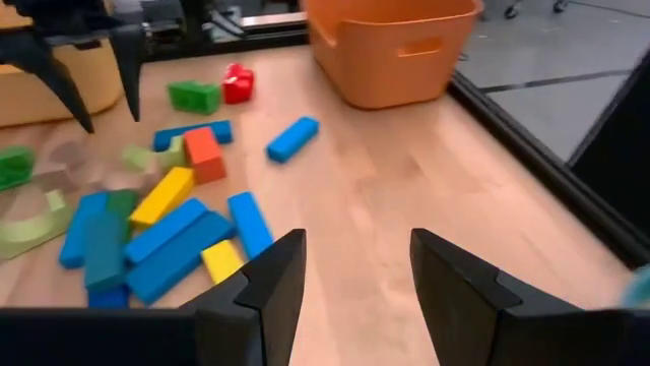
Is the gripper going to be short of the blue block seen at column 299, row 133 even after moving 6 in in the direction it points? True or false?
True.
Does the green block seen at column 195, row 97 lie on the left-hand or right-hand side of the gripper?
Left.
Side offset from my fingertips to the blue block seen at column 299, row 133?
Left by 1.8 in.
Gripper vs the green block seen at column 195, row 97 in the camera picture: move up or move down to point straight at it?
Up.
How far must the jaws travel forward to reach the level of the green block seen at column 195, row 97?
13.8 in.
